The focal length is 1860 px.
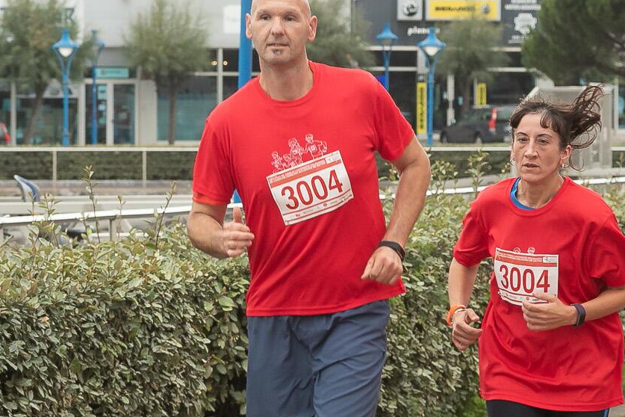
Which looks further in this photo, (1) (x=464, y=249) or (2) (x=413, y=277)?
(2) (x=413, y=277)

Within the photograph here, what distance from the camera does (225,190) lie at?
5490 millimetres

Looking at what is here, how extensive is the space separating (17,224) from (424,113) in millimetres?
58095

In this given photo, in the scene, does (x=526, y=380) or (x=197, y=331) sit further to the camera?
(x=197, y=331)

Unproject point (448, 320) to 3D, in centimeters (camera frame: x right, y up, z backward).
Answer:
(41, -34, -565)

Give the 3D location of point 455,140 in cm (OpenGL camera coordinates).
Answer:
(502, 237, -6498)

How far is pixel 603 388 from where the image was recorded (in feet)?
18.2

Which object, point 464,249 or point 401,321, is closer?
point 464,249

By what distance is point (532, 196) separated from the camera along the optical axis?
18.5ft

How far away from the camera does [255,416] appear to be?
17.8 ft

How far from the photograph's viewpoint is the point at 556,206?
5.61m

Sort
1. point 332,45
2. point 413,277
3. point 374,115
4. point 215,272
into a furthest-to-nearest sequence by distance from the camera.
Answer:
point 332,45 > point 413,277 > point 215,272 > point 374,115

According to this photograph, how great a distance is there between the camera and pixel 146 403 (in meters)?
7.73

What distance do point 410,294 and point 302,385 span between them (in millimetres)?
4716

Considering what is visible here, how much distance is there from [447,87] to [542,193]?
212 feet

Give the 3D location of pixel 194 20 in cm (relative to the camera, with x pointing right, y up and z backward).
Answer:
(-413, 659, -6520)

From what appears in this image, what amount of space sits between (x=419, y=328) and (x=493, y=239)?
447 centimetres

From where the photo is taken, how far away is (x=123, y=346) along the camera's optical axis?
7.52 meters

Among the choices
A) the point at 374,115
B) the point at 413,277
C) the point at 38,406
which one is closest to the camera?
the point at 374,115

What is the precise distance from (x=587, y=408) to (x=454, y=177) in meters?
7.72

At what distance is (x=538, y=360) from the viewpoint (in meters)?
5.56

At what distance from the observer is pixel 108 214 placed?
30.0ft

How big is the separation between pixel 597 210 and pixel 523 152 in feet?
0.99
